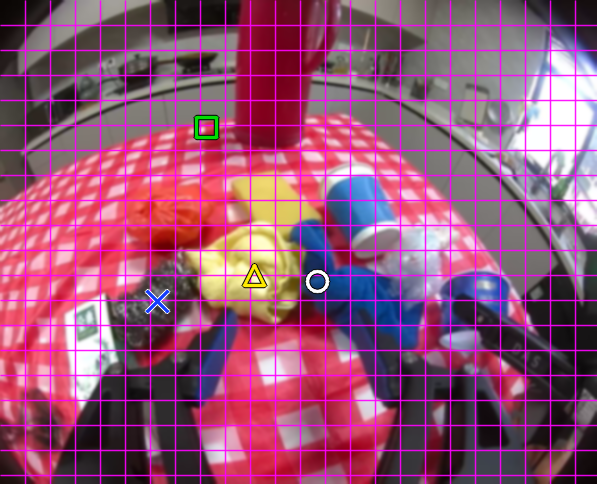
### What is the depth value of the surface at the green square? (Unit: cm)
39

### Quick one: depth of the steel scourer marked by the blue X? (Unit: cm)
14

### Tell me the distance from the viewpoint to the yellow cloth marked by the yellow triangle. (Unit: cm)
15

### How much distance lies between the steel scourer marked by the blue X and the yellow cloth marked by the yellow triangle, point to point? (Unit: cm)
7

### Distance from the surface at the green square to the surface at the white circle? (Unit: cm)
41

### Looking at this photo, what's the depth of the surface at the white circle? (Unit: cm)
15

